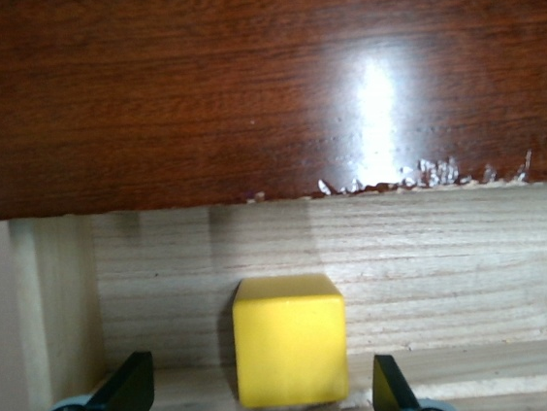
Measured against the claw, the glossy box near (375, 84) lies right.
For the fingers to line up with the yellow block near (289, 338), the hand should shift 0.01 m right.
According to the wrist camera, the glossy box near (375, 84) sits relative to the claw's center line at 0.11 m up.
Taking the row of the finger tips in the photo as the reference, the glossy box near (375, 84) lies above it.
